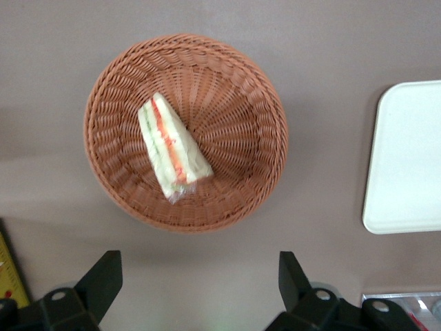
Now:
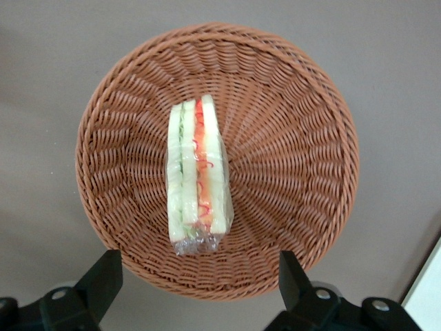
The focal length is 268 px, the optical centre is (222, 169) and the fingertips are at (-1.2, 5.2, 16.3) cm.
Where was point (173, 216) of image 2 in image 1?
[162, 181]
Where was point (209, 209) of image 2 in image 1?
[182, 169]
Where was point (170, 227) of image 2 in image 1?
[163, 189]
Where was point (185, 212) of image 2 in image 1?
[167, 177]
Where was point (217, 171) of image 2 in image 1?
[178, 143]
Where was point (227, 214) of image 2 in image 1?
[199, 168]
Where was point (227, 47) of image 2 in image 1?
[151, 55]
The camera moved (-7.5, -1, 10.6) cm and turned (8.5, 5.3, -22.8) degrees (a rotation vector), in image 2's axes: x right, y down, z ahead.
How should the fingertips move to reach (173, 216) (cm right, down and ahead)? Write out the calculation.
Same point in image 1: (162, 181)
Lens distortion: small
Corrected for the turn = (162, 181) rotated by (-8.5, -5.3, 22.8) degrees = (127, 191)
Parallax in x = 127 - 173 = -46 px
Pixels from centre = 127 - 222 = -95 px
Depth = (focal length × move right - pixels from centre × move ahead) / parallax = (268 × (-7.5) - (-95) × 10.6) / (-46) = (-2010 - (-1007)) / (-46) = -1003 / (-46) = 21.8 cm
Right of the camera = (x - centre x) × depth / focal length = (173 - 222) × 21.8 / 268 = -4.0 cm
Down from the camera = (y - centre y) × depth / focal length = (216 - 169) × 21.8 / 268 = 3.8 cm
Offset = (right, down, depth) - fingertips = (-4.0, 3.8, 21.8) - (-1.2, 5.2, 16.3) = (-2.8, -1.4, 5.5) cm
Would closing now pinch that exact spot? no
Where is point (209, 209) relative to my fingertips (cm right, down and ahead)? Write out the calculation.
Same point in image 1: (182, 169)
Lens distortion: small
Corrected for the turn = (182, 169) rotated by (-8.5, -5.3, 22.8) degrees = (152, 187)
Parallax in x = 152 - 209 = -57 px
Pixels from centre = 152 - 222 = -70 px
Depth = (focal length × move right - pixels from centre × move ahead) / parallax = (268 × (-7.5) - (-70) × 10.6) / (-57) = (-2010 - (-742)) / (-57) = -1268 / (-57) = 22.2 cm
Right of the camera = (x - centre x) × depth / focal length = (209 - 222) × 22.2 / 268 = -1.1 cm
Down from the camera = (y - centre y) × depth / focal length = (209 - 169) × 22.2 / 268 = 3.3 cm
Offset = (right, down, depth) - fingertips = (-1.1, 3.3, 22.2) - (-1.2, 5.2, 16.3) = (0.1, -1.9, 5.9) cm
Would closing now pinch that exact spot? no
